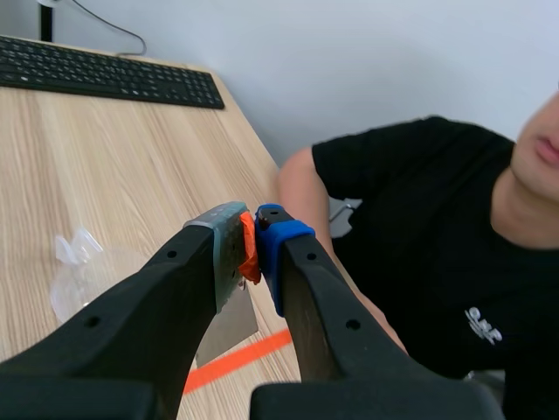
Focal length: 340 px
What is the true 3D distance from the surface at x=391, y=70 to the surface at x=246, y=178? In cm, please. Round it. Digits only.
41
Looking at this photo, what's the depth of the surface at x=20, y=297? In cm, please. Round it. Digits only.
36
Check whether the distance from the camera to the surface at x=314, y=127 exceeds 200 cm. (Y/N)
N
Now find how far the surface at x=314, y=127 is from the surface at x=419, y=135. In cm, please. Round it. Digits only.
37
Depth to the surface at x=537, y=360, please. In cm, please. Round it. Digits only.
47
